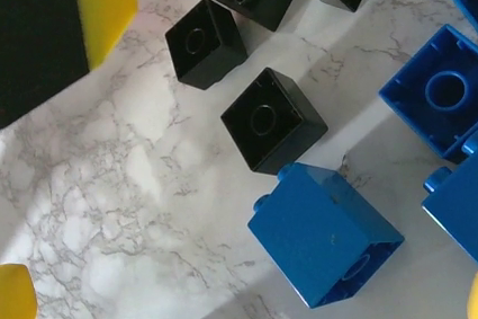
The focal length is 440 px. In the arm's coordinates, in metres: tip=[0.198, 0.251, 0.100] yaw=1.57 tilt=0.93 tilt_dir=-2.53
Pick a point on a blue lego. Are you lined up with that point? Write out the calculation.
Blue lego: at (325, 232)
Spot straight below the gripper: (401, 274)
Gap right in the picture ≈ -0.012 m
Gap up in the picture ≈ 0.014 m
Picture right, in the arm's axes = (cos(yaw), sin(yaw)) = (cos(1.57), sin(1.57)) = (0.001, 1.000)
Picture up, in the arm's axes = (-sin(yaw), cos(yaw)) = (-1.000, 0.001)
Move = gap right · picture right + gap up · picture up = -0.012 · (0.001, 1.000) + 0.014 · (-1.000, 0.001) = (-0.014, -0.012) m
Target = tip + move = (0.198, 0.251) + (-0.014, -0.012) = (0.184, 0.239) m
Length of the move = √((-0.014)² + (-0.012)²) = 0.018 m
Lined up (within 0.02 m)? 0.018 < 0.02, so yes
